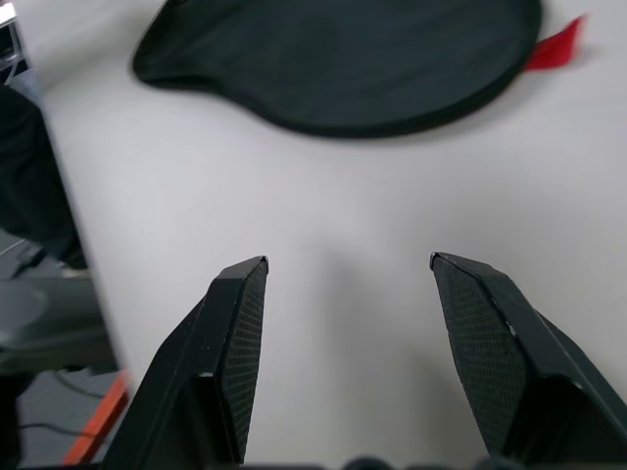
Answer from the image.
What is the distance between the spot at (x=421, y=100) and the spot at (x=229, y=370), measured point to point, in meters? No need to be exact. 0.17m or so.
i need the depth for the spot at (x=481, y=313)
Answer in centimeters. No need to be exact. Somewhere near 7cm.
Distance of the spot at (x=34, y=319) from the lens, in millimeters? Depth: 396mm.
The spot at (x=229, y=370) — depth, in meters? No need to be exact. The spot at (x=229, y=370) sits about 0.06m away.
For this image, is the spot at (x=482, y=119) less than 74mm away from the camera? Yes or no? No
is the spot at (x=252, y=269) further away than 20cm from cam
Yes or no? No
